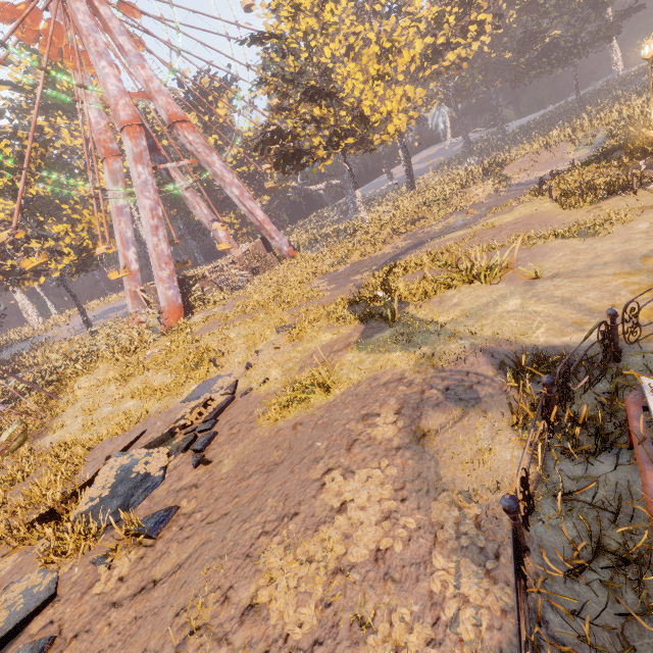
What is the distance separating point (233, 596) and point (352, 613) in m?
1.62

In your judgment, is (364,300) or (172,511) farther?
(364,300)

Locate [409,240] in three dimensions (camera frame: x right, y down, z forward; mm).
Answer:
(6292, -6523, 24703)

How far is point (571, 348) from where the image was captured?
6141 mm

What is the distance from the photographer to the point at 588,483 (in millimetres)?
3701

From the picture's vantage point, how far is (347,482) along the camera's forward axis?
4.96 meters

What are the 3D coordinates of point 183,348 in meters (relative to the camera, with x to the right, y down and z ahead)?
(-7.10, 1.09, 16.17)

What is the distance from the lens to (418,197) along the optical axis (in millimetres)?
39219

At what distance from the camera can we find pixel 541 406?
13.3 ft

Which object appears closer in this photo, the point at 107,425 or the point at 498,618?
the point at 498,618

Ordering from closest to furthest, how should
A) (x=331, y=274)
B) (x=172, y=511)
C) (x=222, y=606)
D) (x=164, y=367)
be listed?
1. (x=222, y=606)
2. (x=172, y=511)
3. (x=164, y=367)
4. (x=331, y=274)

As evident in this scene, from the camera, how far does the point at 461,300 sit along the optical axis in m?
9.76

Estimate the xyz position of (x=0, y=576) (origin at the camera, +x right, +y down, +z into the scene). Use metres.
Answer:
(-6.64, 5.10, 6.65)

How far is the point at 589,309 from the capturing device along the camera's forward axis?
704 centimetres

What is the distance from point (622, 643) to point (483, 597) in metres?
1.00

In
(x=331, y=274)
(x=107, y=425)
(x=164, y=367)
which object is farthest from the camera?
(x=331, y=274)

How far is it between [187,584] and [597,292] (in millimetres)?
9739

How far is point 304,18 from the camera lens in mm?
22719

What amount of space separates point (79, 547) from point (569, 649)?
25.6ft

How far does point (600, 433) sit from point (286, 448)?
17.3ft

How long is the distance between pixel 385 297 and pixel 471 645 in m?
9.96

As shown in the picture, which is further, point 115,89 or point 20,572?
point 115,89

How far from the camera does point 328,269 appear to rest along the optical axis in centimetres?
2584
